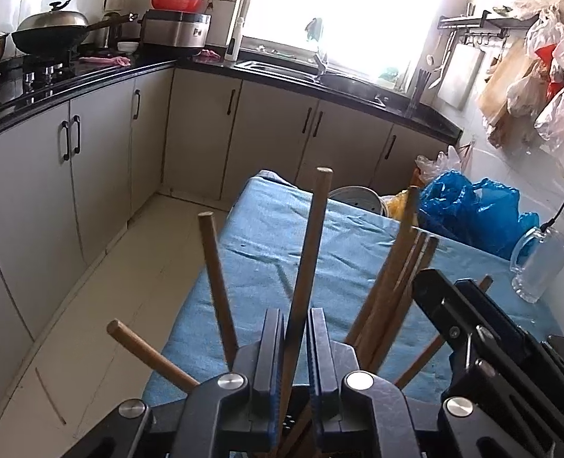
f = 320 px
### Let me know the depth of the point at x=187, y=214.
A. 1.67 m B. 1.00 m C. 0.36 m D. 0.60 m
A. 1.67 m

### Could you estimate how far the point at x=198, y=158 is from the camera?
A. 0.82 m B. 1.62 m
B. 1.62 m

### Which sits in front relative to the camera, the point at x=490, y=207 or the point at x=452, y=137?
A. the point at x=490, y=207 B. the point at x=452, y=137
A. the point at x=490, y=207

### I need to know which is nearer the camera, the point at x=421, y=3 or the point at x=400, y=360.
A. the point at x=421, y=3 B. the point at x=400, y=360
B. the point at x=400, y=360

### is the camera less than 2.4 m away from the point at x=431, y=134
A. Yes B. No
A. Yes

